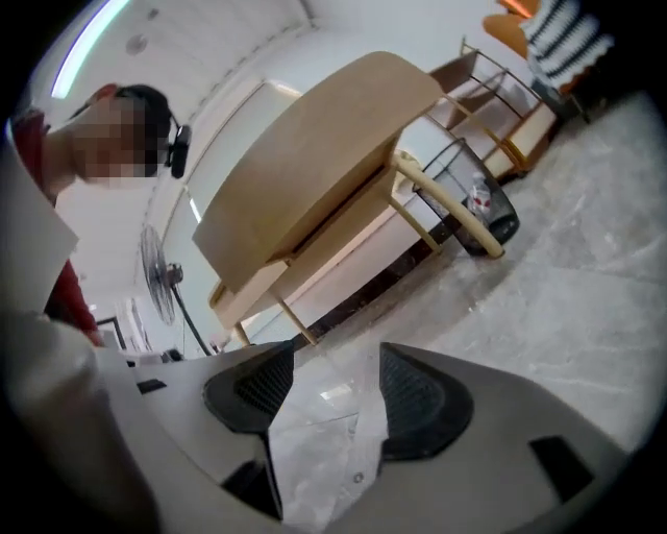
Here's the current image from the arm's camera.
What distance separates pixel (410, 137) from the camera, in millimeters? ~712 millimeters
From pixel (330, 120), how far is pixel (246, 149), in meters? ~1.696 meters
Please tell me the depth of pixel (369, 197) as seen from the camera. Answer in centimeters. ~37.4 centimeters
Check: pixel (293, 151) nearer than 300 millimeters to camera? yes
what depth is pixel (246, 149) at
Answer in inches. ~47.7 inches
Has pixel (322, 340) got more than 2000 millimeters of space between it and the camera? no
